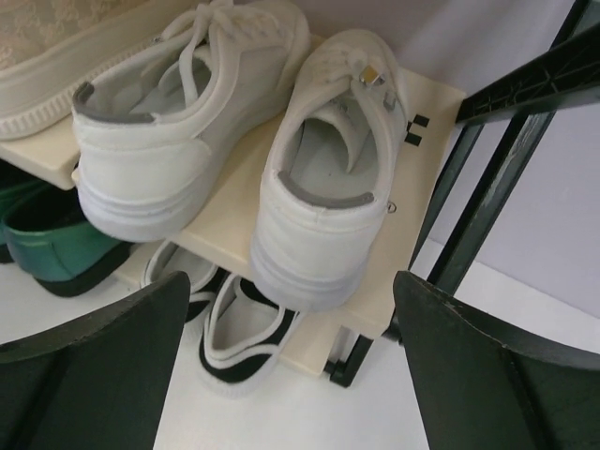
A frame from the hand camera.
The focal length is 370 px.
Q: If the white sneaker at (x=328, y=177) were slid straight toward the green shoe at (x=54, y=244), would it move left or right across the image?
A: left
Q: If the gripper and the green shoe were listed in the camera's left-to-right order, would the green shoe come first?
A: yes
